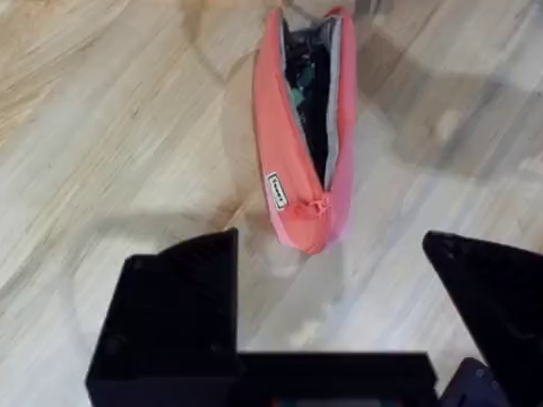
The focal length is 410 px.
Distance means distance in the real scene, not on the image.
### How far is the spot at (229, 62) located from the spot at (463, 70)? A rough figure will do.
270 mm

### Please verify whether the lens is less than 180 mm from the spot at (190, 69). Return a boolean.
False

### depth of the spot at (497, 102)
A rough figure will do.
497 mm

